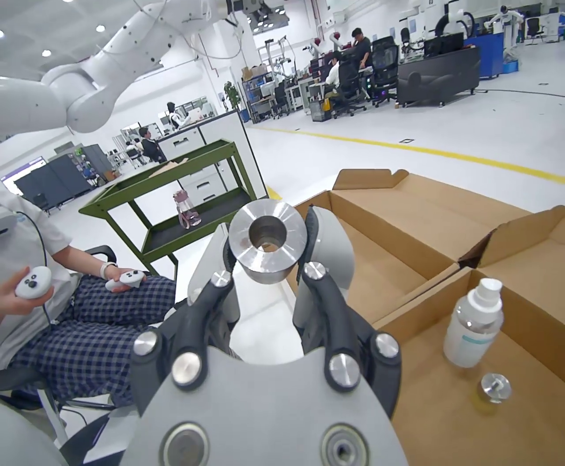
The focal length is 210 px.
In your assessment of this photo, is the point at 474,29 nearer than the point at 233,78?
Yes

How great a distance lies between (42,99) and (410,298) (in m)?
0.657

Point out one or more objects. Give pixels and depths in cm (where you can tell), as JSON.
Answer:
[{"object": "silver metal bushing", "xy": [267, 240]}, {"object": "bottle", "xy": [474, 325], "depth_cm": 17.3}]

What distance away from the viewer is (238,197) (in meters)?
1.357

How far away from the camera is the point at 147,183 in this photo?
0.897m

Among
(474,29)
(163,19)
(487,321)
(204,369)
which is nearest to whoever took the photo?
(204,369)

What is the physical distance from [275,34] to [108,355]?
738.8 cm

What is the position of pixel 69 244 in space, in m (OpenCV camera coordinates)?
(-0.677, 0.060, 0.691)

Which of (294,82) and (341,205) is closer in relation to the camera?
(341,205)

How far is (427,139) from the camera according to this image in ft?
6.885

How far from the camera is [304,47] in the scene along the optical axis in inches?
215.07

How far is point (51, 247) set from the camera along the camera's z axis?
645mm

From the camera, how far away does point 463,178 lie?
1.403 meters

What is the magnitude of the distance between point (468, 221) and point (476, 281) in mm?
207

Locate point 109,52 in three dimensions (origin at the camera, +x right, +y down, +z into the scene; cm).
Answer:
(-32.4, -35.1, 39.8)

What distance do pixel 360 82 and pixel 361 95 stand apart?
23.1 cm

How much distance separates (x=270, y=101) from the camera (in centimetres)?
576.4

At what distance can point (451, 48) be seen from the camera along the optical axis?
2.585 meters
